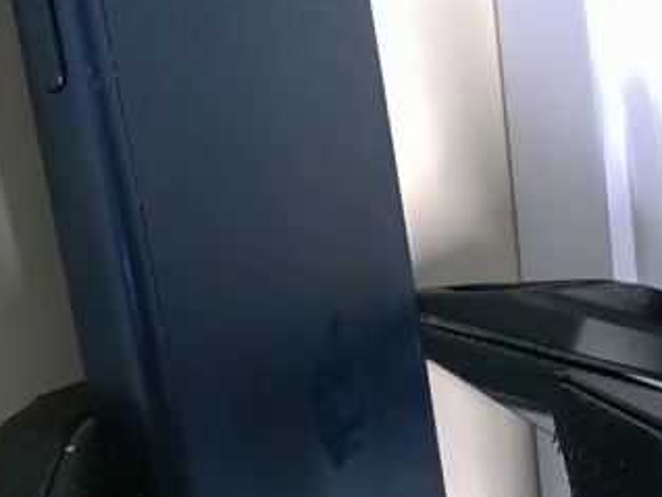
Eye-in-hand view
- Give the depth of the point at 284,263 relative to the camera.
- About 10cm.
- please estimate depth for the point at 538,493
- About 19cm.
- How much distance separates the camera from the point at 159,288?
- About 8cm.
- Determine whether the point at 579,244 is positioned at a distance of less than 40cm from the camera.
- Yes.
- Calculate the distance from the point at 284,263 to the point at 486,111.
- About 9cm.
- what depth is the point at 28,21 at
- About 8cm.
